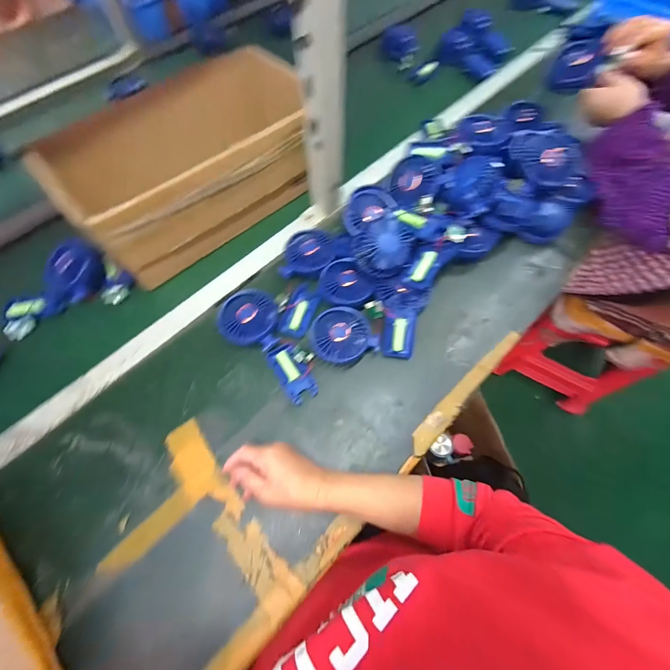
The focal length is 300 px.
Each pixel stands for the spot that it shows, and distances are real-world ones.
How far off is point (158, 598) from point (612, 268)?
97.2 centimetres

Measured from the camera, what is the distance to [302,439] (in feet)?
1.43

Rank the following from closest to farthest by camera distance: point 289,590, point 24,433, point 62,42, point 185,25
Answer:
1. point 289,590
2. point 24,433
3. point 185,25
4. point 62,42

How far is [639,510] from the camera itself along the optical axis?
4.476 ft

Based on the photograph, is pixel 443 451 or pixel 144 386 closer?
pixel 144 386

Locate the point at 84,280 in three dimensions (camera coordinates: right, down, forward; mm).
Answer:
(-416, -91, 506)

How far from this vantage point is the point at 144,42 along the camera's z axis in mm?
774

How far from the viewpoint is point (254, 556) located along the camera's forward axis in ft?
1.23

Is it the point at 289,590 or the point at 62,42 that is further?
the point at 62,42

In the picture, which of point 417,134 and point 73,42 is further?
point 73,42

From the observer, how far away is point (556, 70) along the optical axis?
56.3 centimetres

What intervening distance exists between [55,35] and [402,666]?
1519 mm

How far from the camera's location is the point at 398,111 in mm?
889

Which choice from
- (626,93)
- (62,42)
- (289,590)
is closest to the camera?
(289,590)

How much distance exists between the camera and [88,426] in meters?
0.44

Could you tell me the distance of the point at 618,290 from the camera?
26.00 inches

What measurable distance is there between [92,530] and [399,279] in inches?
21.36

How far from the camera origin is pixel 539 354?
1081 mm

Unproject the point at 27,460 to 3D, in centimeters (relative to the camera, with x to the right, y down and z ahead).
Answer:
(-42.4, 17.3, 42.0)

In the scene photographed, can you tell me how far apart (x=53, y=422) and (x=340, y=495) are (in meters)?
0.43

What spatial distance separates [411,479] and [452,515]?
0.07 meters

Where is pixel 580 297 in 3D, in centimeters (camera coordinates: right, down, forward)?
(63.6, -9.6, 78.7)

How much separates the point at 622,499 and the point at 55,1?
2.98m
